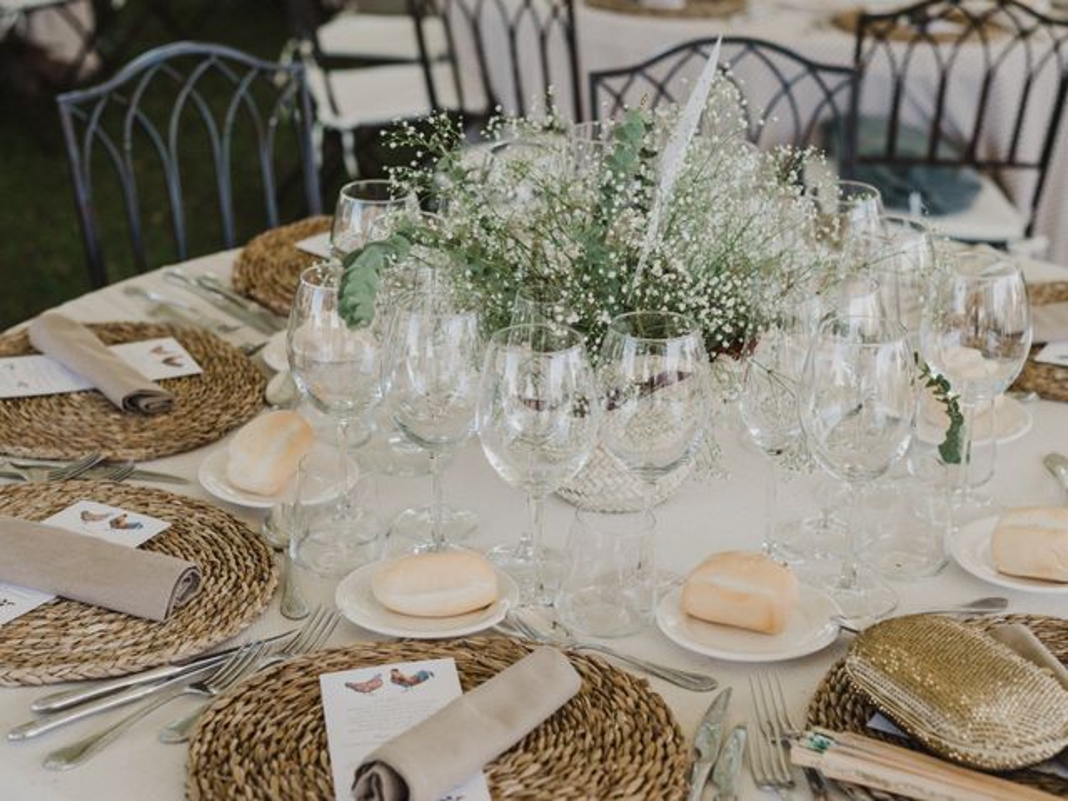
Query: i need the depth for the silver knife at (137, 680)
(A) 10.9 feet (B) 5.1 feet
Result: B
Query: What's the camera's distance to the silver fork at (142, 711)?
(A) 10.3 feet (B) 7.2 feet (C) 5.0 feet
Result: C
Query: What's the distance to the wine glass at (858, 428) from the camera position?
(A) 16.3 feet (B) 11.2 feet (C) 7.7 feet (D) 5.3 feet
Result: D
